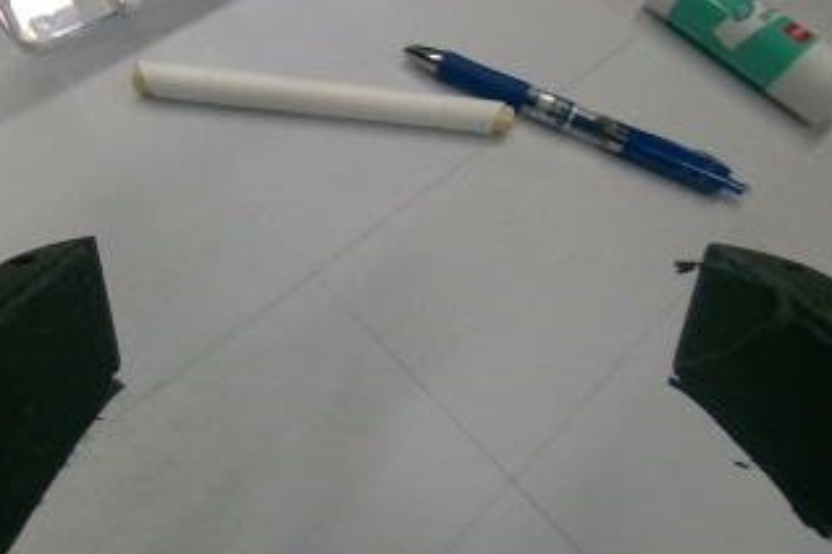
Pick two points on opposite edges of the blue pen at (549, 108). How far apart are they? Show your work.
True size: about 14.9 cm
Endpoints: (405, 47), (746, 191)
Size in pixels = sqrt((746 - 405)^2 + (191 - 47)^2) = 370 px
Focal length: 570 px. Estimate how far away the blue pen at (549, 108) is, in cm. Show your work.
Distance = focal length * true size / size in pixels = 570 * 14.9 / 370 = 23.0 cm
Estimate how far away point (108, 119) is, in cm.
21.3
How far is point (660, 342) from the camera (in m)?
0.200
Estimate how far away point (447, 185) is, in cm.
21.8
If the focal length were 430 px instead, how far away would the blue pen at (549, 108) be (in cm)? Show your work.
Distance = focal length * true size / size in pixels = 430 * 14.9 / 370 = 17.3 cm
